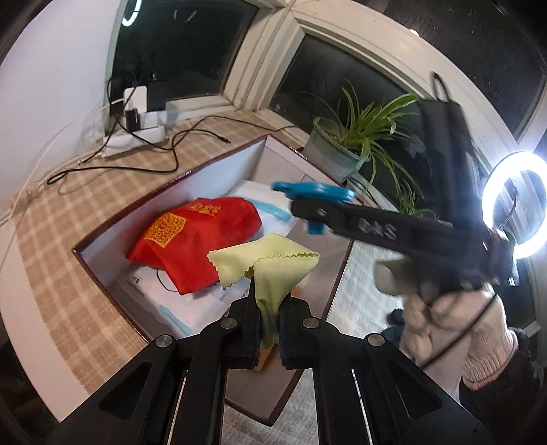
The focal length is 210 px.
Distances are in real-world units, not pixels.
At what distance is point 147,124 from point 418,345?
0.47 meters

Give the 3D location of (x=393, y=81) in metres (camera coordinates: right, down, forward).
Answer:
(0.310, -0.367, 0.365)

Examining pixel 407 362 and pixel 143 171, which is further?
pixel 143 171

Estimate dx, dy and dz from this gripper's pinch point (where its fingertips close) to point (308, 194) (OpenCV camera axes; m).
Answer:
(0.032, -0.062, 0.041)

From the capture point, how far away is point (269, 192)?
1.038 feet

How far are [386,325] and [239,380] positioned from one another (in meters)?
0.27

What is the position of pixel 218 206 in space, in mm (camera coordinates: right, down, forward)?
(-48, -20, 192)

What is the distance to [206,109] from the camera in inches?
18.87

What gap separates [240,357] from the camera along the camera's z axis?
64 mm

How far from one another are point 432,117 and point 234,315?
0.15 m

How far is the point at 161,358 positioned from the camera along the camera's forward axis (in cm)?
5.5

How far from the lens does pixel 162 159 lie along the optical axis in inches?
12.83

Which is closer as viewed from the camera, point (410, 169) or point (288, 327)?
point (288, 327)

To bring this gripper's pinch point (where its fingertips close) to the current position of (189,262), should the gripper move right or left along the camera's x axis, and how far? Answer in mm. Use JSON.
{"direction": "left", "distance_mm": 62}

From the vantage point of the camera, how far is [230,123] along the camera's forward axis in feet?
1.62

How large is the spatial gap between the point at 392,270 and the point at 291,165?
0.23 m

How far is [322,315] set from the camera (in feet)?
0.52

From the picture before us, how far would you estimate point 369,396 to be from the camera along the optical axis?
0.04 m

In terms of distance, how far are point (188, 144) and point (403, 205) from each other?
50.7cm

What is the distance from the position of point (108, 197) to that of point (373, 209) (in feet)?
1.07

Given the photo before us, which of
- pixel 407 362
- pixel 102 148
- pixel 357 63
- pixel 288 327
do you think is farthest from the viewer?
pixel 357 63

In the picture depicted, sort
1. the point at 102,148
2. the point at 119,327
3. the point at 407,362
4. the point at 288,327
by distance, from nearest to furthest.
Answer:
the point at 407,362, the point at 288,327, the point at 119,327, the point at 102,148

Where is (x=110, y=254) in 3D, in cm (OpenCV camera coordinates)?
(-14.5, 2.4, 15.0)

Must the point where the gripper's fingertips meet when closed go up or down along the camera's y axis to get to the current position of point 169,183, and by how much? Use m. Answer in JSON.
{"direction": "up", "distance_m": 0.076}

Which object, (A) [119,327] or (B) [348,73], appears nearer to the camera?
(A) [119,327]

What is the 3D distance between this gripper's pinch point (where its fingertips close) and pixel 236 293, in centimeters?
6.7

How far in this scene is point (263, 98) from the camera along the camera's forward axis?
55.6 cm
